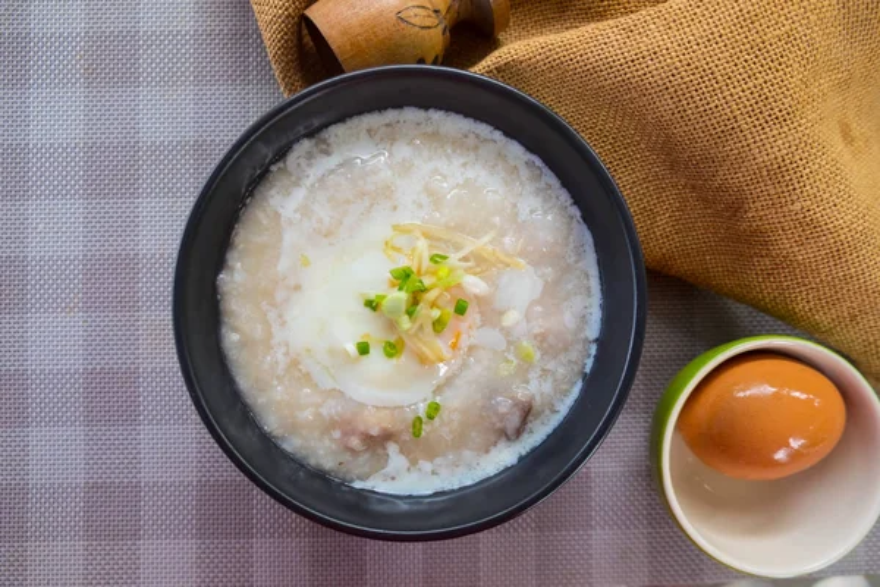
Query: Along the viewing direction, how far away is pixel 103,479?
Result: ~49.4 centimetres
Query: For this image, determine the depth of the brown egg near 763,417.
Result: ~45.0 centimetres
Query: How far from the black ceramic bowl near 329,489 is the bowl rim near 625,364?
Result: ~10.9 centimetres
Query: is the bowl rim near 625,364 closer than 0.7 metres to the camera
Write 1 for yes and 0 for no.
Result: 1
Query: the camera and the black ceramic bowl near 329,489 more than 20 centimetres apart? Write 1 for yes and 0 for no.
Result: 1
